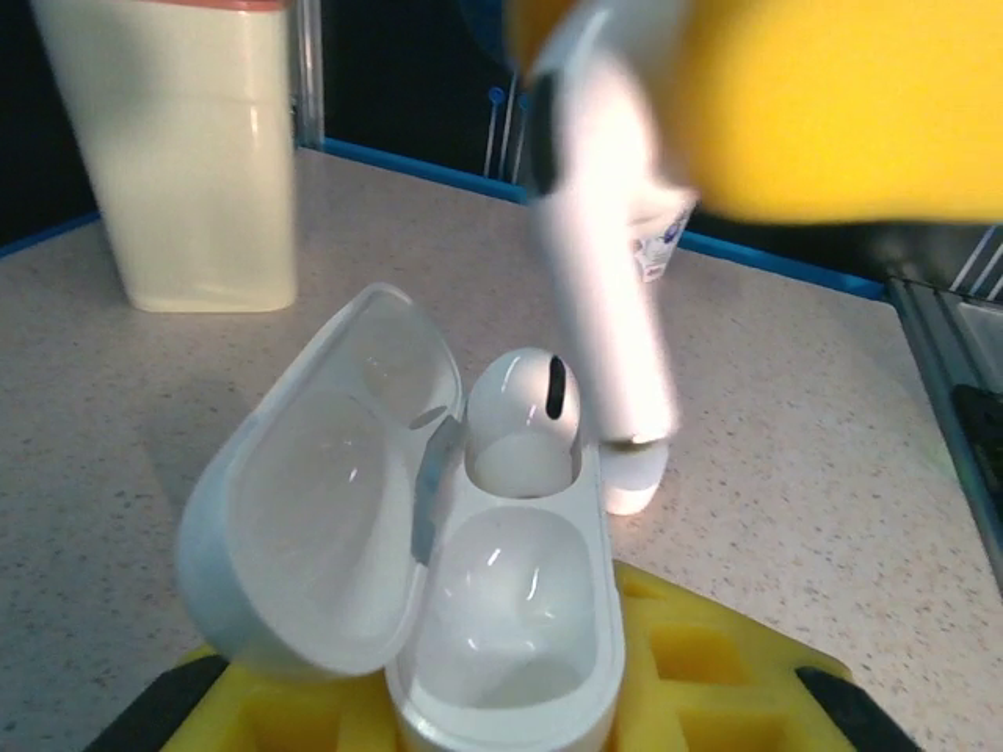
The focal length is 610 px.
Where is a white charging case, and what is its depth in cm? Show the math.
Pixel: (347, 552)
Edges: (246, 420), (612, 715)
Apparent span = sqrt((612 - 246)**2 + (715 - 420)**2) = 470 px
Physical span ~ 4.0 cm
Distance = focal length * physical span / apparent span = 610 * 4.0 / 470 = 5.2 cm
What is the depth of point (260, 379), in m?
0.390
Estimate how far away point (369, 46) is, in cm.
72.0
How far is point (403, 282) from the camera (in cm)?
51.0
